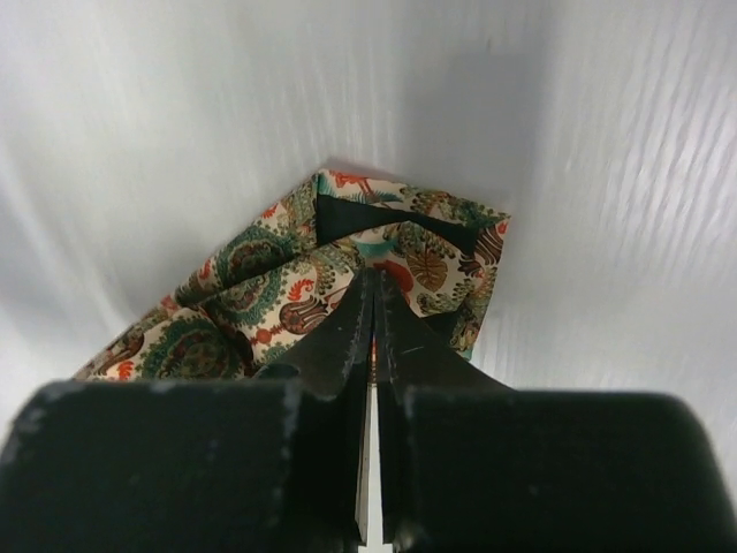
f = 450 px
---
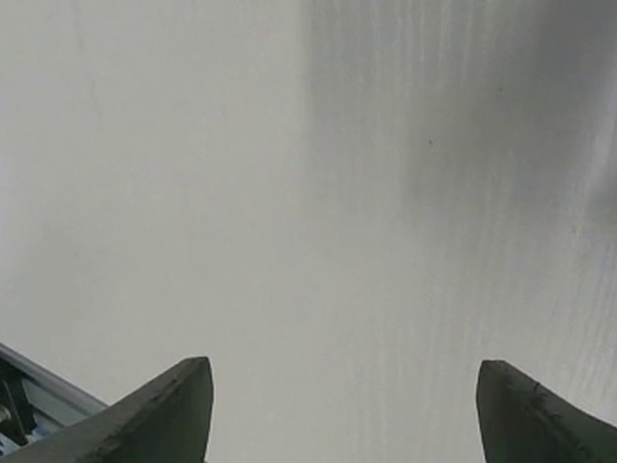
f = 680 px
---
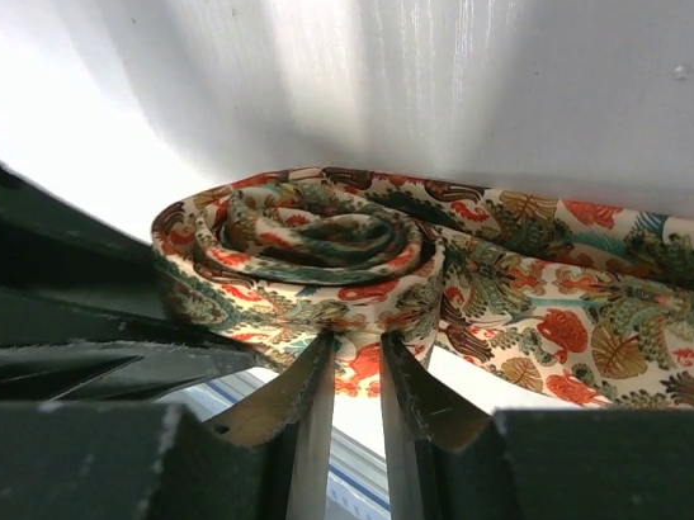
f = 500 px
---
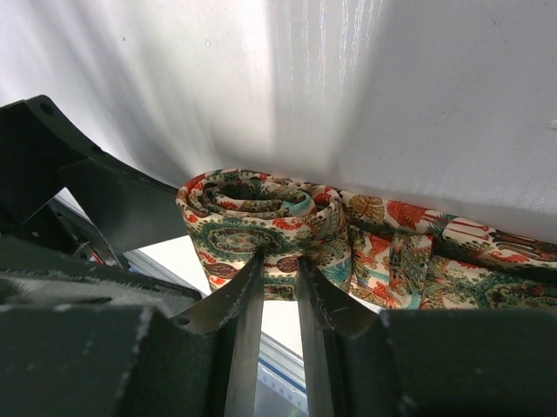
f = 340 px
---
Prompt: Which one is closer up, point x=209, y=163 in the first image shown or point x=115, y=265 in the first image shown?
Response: point x=209, y=163 in the first image shown

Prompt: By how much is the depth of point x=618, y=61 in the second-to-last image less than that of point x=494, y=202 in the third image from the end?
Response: 92mm

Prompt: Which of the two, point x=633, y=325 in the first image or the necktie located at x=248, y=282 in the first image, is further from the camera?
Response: the necktie located at x=248, y=282 in the first image

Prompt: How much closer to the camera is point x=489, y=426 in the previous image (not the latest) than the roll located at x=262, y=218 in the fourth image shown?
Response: 101mm

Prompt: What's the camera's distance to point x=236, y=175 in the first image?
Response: approx. 149mm

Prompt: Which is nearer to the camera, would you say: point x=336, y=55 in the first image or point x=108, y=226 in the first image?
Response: point x=336, y=55 in the first image

